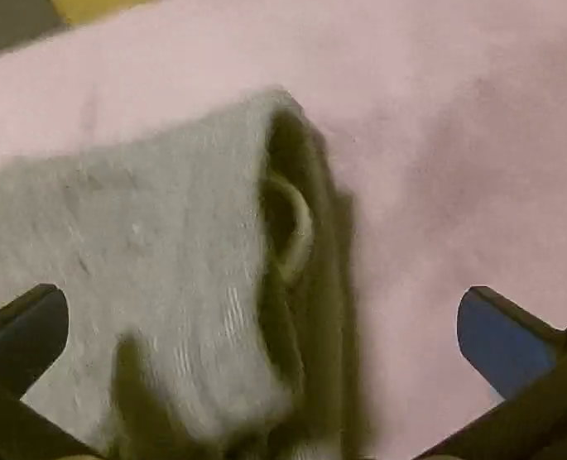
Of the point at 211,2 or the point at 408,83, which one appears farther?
the point at 211,2

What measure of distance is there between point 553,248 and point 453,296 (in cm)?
5.2

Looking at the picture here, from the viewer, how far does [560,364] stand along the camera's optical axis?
84 millimetres

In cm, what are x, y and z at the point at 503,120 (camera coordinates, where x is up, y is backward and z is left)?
(5.8, -32.0, -12.2)

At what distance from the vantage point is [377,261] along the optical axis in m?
0.283

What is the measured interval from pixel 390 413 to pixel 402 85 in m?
0.208

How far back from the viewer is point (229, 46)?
1.462 ft

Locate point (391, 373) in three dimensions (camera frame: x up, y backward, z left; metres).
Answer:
(-0.060, -0.245, -0.044)

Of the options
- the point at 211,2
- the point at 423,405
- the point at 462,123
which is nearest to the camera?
the point at 423,405

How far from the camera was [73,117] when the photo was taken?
1.416 feet

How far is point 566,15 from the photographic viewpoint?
371 mm

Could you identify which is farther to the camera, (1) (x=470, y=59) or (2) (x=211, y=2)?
(2) (x=211, y=2)

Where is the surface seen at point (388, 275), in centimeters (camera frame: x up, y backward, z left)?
(-2.1, -27.7, -4.8)

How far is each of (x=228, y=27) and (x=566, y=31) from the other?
261 mm

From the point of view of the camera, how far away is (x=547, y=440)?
0.069 meters

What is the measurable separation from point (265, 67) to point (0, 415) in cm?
37.3

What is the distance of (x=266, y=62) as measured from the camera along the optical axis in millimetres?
418

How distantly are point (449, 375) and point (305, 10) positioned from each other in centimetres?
32.4

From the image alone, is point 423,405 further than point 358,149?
No

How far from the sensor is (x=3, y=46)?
117.0 centimetres

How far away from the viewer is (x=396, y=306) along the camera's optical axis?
0.265 m

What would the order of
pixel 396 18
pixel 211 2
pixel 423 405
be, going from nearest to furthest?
1. pixel 423 405
2. pixel 396 18
3. pixel 211 2

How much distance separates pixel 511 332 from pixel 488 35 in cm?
32.0
